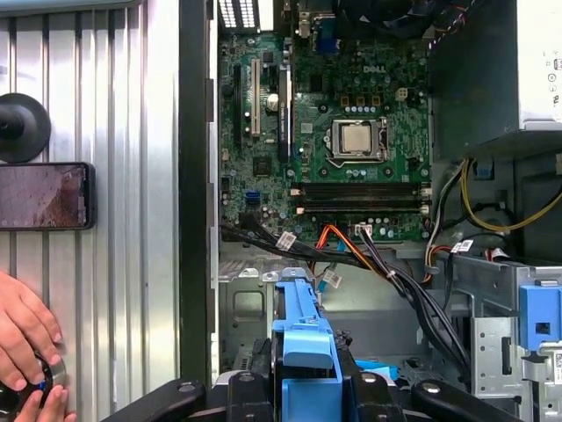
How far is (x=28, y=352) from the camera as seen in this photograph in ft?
1.22

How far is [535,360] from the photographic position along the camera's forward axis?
0.845ft

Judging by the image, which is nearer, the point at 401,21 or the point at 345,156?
the point at 401,21

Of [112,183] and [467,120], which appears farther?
[112,183]

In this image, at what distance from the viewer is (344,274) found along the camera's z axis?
16.47 inches

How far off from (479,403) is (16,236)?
0.49 m

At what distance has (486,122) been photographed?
309 millimetres

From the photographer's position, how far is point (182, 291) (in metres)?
0.24

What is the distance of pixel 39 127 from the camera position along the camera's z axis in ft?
1.35

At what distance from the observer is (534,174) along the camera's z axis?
1.263 ft

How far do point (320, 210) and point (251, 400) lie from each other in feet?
1.00

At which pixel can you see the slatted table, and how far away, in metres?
(133, 265), 0.415 metres

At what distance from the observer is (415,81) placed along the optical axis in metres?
0.41

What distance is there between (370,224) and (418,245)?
67 mm

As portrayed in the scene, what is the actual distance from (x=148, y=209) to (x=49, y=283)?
0.15 metres

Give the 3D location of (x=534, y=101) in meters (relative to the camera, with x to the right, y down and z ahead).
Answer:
(0.195, -0.087, 0.265)

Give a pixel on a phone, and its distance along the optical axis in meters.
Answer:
(44, 196), 0.404 meters

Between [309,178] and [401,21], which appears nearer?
[401,21]

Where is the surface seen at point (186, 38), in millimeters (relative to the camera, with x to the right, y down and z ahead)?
(-68, -127, 247)
